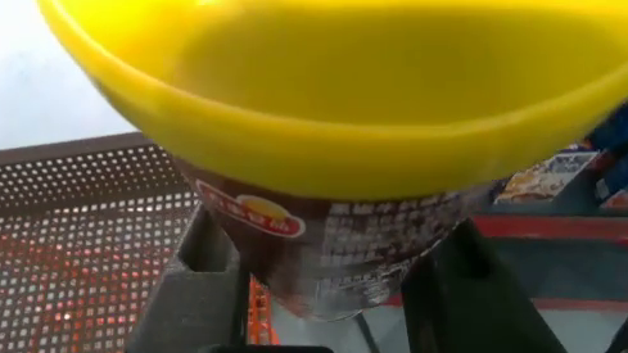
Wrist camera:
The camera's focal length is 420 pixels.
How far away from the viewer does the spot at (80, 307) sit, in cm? 41.3 cm
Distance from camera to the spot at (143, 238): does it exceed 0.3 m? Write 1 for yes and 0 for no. 1
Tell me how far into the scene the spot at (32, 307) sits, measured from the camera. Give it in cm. 41.2 cm
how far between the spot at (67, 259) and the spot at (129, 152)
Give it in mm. 138 mm
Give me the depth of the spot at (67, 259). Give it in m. 0.437 m
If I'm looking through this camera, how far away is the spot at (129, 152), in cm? 42.6 cm
